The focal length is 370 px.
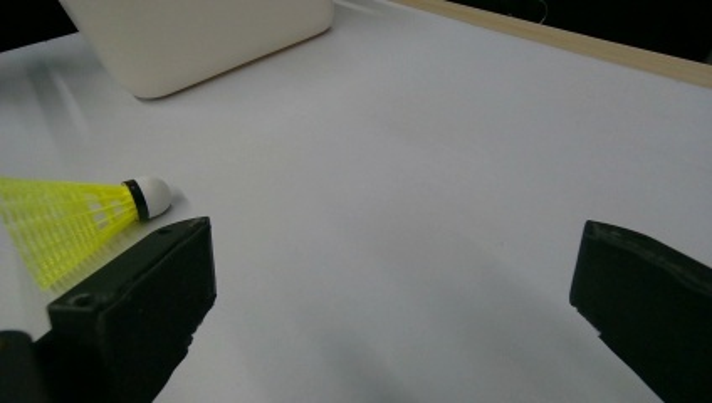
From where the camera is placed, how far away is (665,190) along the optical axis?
0.694ft

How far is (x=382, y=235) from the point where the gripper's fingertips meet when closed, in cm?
9.6

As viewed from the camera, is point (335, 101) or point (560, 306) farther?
point (335, 101)

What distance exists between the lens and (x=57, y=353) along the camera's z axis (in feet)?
0.182

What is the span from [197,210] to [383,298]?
138mm

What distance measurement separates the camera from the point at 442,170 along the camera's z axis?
9.53 inches

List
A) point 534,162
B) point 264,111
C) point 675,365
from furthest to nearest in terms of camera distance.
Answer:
point 264,111 > point 534,162 > point 675,365

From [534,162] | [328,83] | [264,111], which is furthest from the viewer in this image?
[328,83]

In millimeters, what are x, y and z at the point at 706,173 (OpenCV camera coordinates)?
(211, -17, 219)

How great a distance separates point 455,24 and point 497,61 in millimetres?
100

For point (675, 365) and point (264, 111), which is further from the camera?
point (264, 111)

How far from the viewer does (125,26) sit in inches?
11.60

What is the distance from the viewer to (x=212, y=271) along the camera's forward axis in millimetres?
89

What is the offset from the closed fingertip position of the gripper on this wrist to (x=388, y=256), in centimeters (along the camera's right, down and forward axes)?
(0.9, 2.3, 8.5)

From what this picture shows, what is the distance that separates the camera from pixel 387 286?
0.606 feet

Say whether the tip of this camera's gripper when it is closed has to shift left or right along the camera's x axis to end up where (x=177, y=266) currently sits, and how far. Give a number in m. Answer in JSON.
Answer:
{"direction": "left", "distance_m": 0.045}

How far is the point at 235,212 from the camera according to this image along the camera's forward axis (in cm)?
23.4

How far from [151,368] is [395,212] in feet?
0.547

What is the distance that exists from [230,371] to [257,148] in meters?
0.167

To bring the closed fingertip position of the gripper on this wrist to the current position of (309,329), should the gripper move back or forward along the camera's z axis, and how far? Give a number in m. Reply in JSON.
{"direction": "forward", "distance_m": 0.061}

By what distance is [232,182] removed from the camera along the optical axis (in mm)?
255

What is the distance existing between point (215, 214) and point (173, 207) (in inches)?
1.32

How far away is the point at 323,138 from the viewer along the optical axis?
0.281 m

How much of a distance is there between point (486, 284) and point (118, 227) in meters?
0.213

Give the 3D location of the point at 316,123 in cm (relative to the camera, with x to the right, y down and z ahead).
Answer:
(-3.2, -6.3, 29.7)

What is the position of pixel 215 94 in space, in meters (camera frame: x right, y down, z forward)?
(-0.133, -0.102, 0.347)
